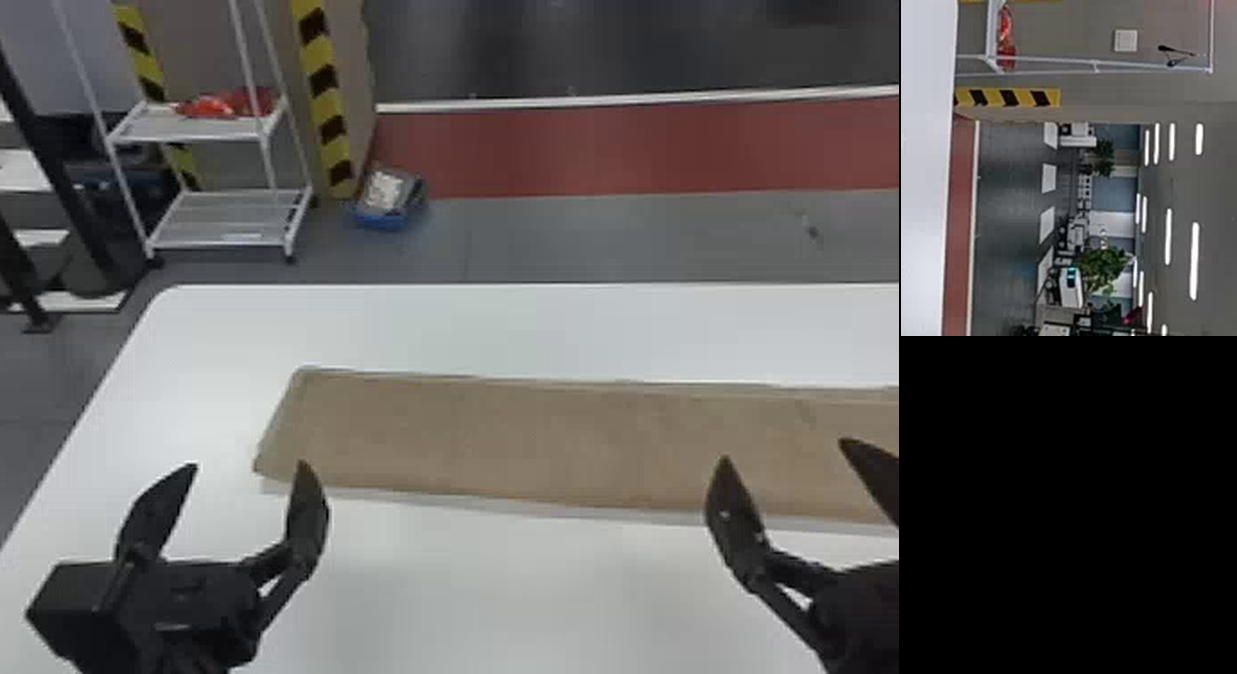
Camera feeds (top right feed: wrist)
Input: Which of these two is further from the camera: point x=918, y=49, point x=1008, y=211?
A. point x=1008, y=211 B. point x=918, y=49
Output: A
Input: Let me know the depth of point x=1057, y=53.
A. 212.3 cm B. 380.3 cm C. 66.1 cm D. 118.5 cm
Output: A
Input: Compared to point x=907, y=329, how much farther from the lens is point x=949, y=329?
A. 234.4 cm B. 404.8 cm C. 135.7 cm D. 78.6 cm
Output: A
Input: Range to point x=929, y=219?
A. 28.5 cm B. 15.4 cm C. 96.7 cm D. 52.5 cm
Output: D
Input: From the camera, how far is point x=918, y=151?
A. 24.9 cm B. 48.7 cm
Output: B
